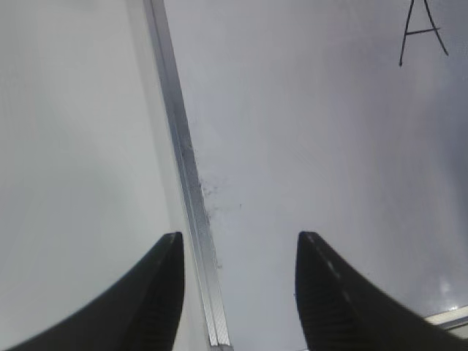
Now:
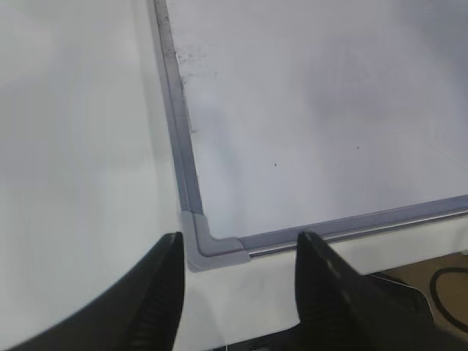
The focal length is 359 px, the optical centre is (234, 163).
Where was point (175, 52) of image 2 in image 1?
[200, 184]
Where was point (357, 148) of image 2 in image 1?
[365, 274]
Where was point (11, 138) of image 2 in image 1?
[49, 280]
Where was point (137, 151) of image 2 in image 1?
hidden
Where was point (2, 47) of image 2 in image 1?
[25, 184]
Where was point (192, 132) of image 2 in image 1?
[218, 268]
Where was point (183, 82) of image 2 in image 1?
[209, 216]
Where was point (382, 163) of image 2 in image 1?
[384, 288]
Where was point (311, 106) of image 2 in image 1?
[326, 235]
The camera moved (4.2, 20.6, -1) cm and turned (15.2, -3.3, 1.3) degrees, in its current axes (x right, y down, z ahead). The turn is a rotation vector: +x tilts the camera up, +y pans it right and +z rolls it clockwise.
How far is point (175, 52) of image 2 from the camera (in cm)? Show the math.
Same point in image 1: (200, 184)
Lens distortion: small
Without the rotation = (200, 184) rotated by (-15.2, 3.3, -1.3) degrees = (221, 284)
Shift in y = 284 - 52 = 232 px
Pixels from centre = 284 - 163 = 121 px
Depth = (focal length · move down - pixels from centre · move ahead) / shift = (359 · 20.6 - 121 · (-1)) / 232 = (7395.4 - (-121)) / 232 = 7516.4 / 232 = 32.4 cm
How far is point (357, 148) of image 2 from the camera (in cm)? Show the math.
Same point in image 1: (365, 274)
Lens distortion: small
Without the rotation = (365, 274) rotated by (-15.2, 3.3, -1.3) degrees = (412, 391)
Shift in y = 391 - 148 = 243 px
Pixels from centre = 391 - 163 = 228 px
Depth = (focal length · move down - pixels from centre · move ahead) / shift = (359 · 20.6 - 228 · (-1)) / 243 = (7395.4 - (-228)) / 243 = 7623.4 / 243 = 31.4 cm
